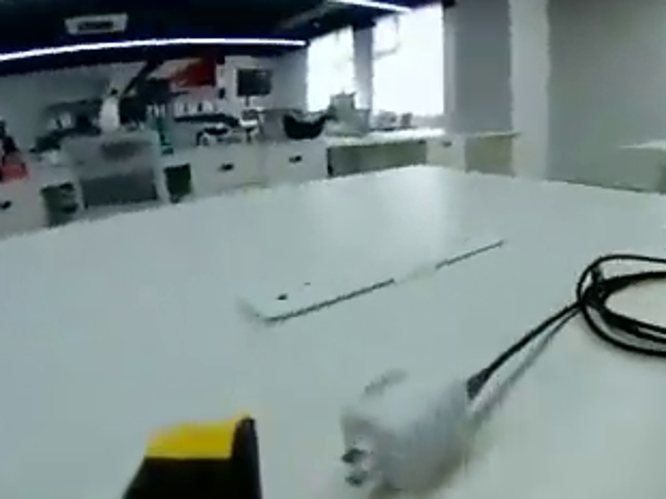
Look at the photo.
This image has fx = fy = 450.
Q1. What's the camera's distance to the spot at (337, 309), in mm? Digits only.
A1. 360

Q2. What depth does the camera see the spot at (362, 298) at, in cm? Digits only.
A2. 37.9

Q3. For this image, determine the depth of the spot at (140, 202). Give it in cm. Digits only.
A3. 186.2

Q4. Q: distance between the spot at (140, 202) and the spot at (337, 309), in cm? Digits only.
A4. 175.1

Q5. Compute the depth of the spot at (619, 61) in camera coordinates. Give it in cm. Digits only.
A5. 401.4

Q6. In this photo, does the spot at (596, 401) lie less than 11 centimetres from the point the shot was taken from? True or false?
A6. False

